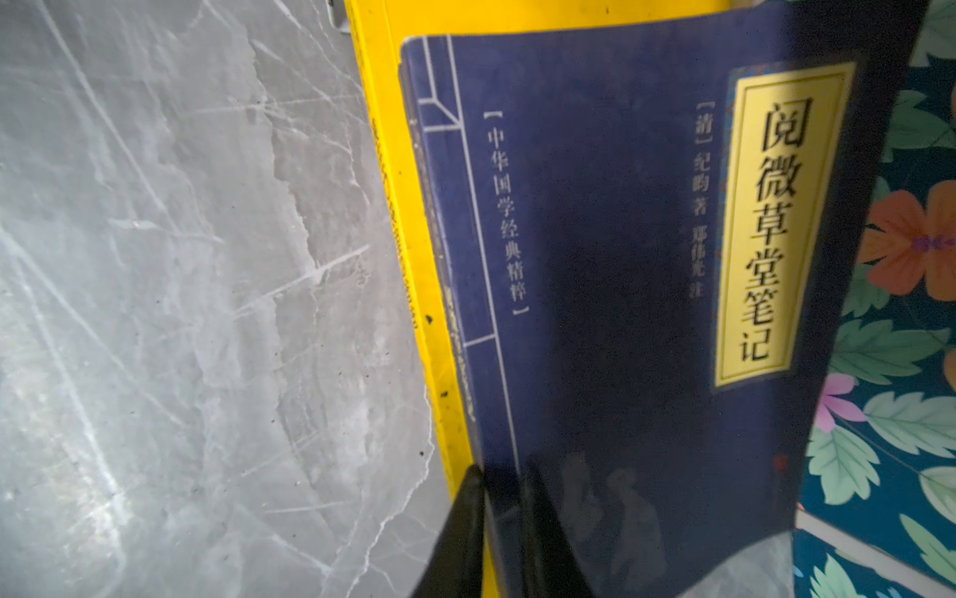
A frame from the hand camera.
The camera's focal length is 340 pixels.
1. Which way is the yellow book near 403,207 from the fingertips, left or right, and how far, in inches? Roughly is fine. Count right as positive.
-1
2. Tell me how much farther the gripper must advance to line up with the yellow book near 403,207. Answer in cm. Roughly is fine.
3
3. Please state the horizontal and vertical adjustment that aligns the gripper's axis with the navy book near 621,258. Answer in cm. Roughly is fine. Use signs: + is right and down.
+4, -5
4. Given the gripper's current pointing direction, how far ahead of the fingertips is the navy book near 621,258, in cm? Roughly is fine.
3
